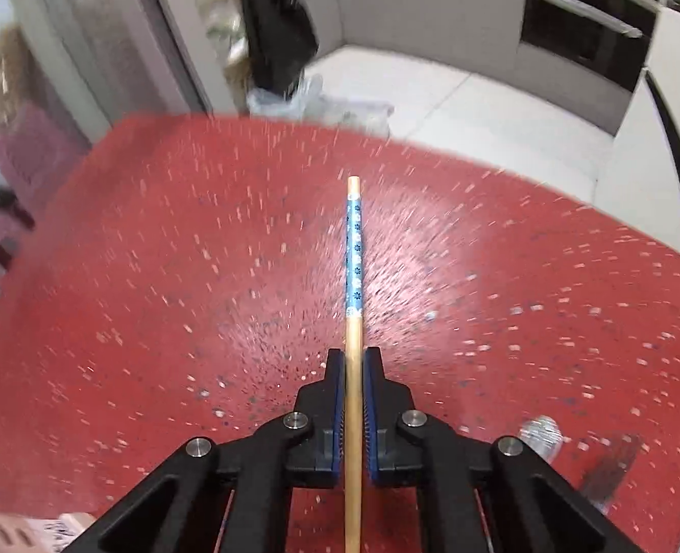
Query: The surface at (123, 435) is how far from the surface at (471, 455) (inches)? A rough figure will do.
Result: ~8 inches
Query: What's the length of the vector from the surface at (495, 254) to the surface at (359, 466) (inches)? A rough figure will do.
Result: ~5 inches
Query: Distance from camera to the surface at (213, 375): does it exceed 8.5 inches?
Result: no
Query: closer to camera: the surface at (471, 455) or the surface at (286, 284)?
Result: the surface at (471, 455)
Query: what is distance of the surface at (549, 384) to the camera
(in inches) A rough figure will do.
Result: ~5 inches
